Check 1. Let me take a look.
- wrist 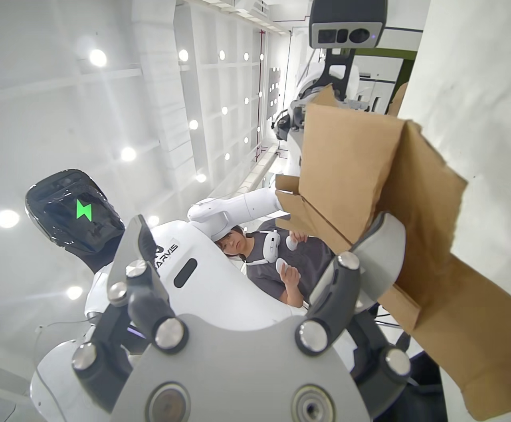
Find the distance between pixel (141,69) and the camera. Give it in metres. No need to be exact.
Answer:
Roughly 4.1 meters from the viewpoint.
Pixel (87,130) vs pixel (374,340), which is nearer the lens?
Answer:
pixel (374,340)
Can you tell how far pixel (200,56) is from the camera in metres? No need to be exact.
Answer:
4.9 meters or so.
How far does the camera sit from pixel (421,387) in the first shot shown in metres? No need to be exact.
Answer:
Depth: 0.5 meters.
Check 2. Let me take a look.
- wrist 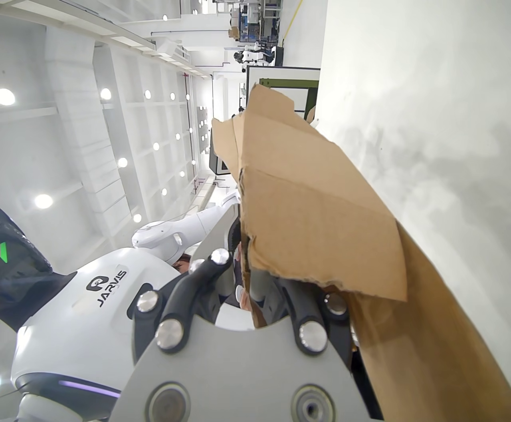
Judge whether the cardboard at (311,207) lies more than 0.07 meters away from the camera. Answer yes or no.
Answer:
Yes.
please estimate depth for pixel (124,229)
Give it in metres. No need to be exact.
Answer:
I'd estimate 4.9 meters.
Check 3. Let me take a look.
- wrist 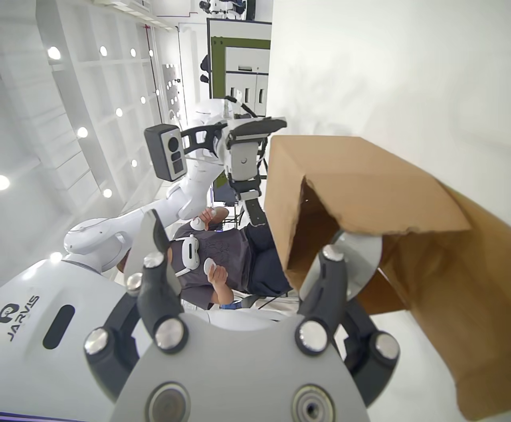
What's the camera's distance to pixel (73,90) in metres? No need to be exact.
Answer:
I'd estimate 4.0 meters.
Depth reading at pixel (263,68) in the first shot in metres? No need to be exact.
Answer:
Maybe 7.0 meters.
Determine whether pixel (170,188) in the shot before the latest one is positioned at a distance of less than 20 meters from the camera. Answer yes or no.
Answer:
Yes.
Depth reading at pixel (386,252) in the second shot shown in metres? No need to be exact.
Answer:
Around 0.1 meters.
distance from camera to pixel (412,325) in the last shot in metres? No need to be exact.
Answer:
That's 0.1 meters.
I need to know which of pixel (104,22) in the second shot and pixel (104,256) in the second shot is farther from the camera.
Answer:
Pixel (104,22) in the second shot is farther.
